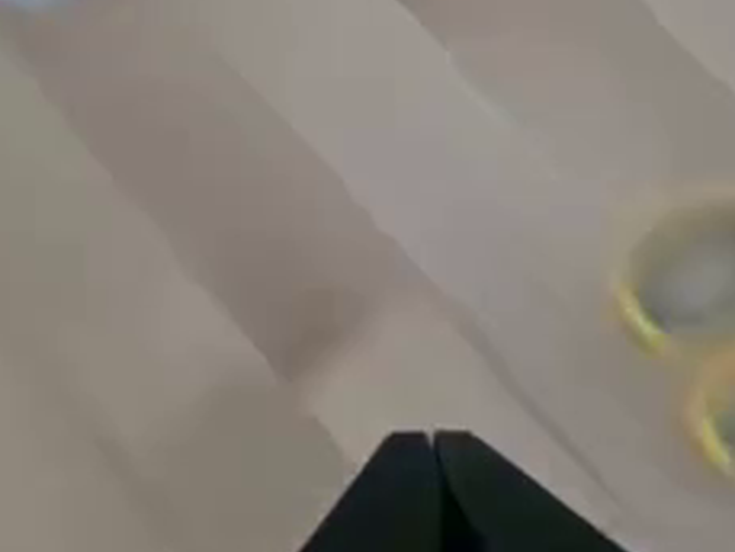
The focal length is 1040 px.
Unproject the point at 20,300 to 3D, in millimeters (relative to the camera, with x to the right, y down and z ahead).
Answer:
(-102, 7, 303)

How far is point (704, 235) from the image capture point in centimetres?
28.2

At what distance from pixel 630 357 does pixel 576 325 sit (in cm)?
1.7

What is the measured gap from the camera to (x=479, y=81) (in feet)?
0.958

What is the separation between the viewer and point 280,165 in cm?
29.7

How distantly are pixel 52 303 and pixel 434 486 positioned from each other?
236mm

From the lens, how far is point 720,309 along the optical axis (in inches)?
11.04

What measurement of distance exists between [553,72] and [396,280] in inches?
2.85

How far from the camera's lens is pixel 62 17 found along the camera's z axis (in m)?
0.307

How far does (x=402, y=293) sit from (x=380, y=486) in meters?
0.206

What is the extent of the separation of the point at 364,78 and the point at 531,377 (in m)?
0.096

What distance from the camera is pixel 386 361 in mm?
290

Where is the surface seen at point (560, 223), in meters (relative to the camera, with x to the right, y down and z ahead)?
(0.053, -0.014, 0.287)

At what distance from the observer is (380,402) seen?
0.289m

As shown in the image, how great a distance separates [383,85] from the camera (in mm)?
295

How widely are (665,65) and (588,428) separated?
101mm

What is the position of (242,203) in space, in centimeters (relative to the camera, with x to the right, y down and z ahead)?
(-3.6, -2.1, 29.7)

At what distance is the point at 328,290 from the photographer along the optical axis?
29.3 cm
